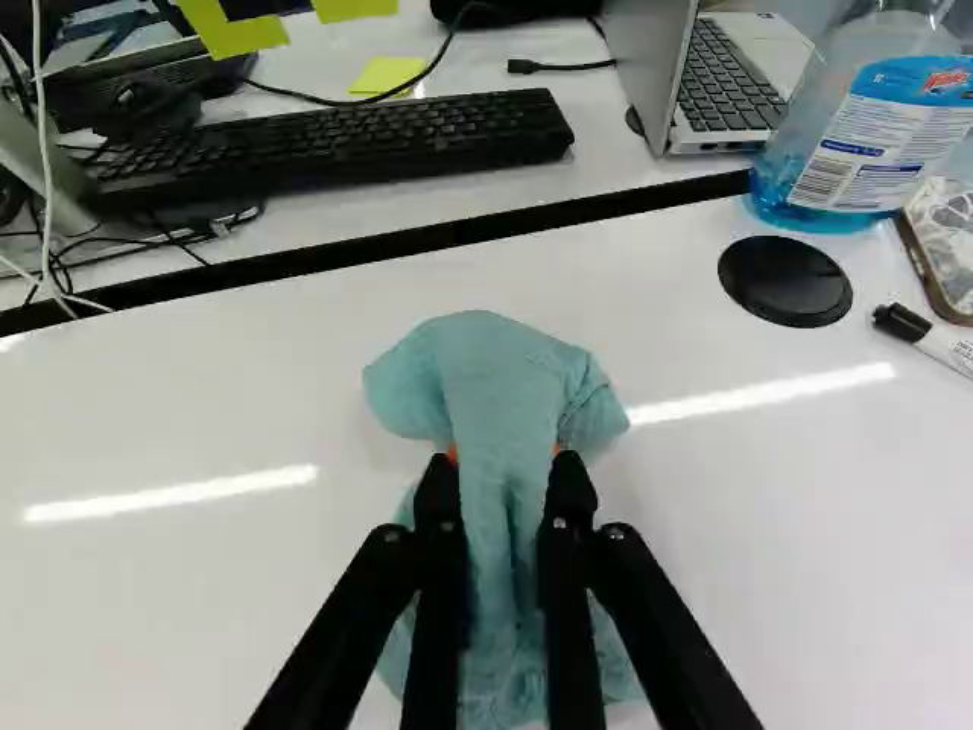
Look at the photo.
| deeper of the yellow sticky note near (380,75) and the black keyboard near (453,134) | the yellow sticky note |
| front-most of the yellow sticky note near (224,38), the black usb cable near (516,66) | the yellow sticky note |
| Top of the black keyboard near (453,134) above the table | 37 mm |
